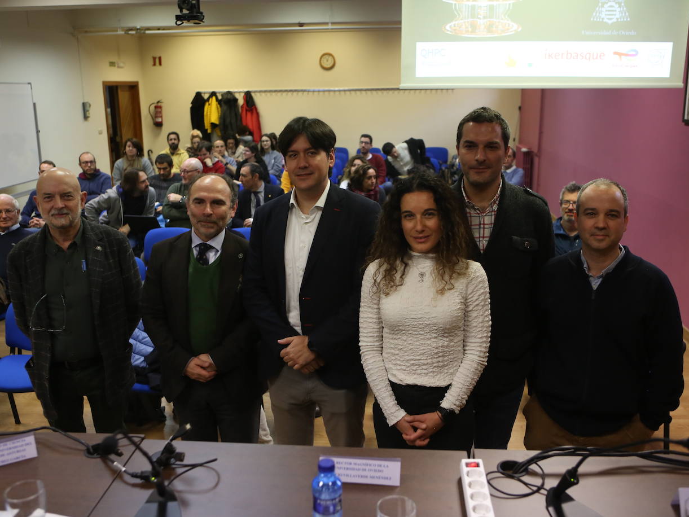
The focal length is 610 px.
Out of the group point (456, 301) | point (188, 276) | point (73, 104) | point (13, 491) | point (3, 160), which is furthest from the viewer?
point (73, 104)

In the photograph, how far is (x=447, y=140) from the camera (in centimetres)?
1110

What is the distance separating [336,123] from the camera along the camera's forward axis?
11.2 m

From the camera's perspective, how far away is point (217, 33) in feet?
35.1

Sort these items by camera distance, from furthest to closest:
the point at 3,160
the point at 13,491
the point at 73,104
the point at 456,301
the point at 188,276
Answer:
the point at 73,104
the point at 3,160
the point at 188,276
the point at 456,301
the point at 13,491

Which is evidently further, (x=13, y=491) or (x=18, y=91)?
(x=18, y=91)

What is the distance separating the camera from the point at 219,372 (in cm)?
220

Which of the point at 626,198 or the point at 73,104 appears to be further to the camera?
the point at 73,104

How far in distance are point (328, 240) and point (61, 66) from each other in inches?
320

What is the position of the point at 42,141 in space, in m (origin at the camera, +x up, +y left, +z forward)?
(1.57, 4.04, 8.17)

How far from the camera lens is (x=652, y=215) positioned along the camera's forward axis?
17.0ft

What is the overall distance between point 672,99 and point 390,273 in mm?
4057

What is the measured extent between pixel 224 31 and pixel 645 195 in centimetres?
765

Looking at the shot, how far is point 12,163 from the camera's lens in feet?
23.6

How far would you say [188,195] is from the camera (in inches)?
88.4

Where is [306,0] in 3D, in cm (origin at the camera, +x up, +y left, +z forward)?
(352, 52, 831)

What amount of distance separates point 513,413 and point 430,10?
10.2ft

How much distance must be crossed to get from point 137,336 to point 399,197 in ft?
7.07

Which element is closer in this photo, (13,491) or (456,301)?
(13,491)

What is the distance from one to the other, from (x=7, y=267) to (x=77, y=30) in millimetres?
7910

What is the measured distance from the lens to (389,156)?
360 inches

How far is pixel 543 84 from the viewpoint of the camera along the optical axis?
4.21m

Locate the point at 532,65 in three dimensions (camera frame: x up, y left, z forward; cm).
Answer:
(136, -132, 425)
